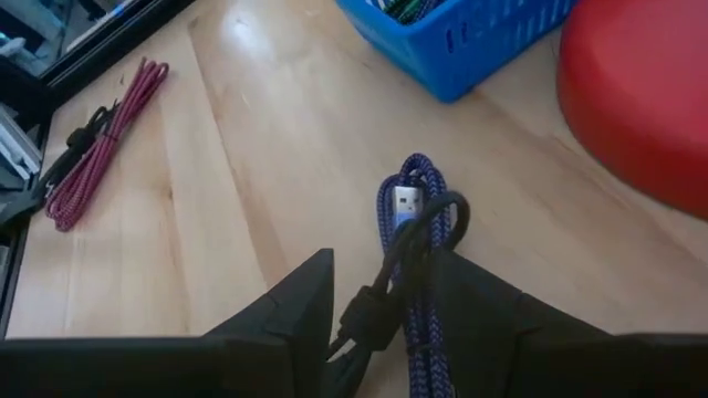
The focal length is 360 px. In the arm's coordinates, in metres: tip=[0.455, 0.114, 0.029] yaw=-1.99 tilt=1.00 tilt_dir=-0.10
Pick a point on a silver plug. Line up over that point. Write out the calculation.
Silver plug: pixel (404, 205)
Going straight down, the gripper lands at: (406, 283)
Error right in the image ≈ 0.002 m
Error up in the image ≈ 0.033 m
Image right, in the arm's axes = (cos(yaw), sin(yaw)) = (cos(-1.99), sin(-1.99)) = (-0.407, -0.913)
Image up, in the arm's axes = (-sin(yaw), cos(yaw)) = (0.913, -0.407)
Move = error right * image right + error up * image up = 0.002 * (-0.407, -0.913) + 0.033 * (0.913, -0.407) = (0.029, -0.015) m
New position = tip + move = (0.455, 0.114) + (0.029, -0.015) = (0.484, 0.099) m
Distance to move = sqrt(0.029^2 + (-0.015)^2) = 0.033 m
Lined up before the move (within 0.02 m)? 0.033 >= 0.02, so no
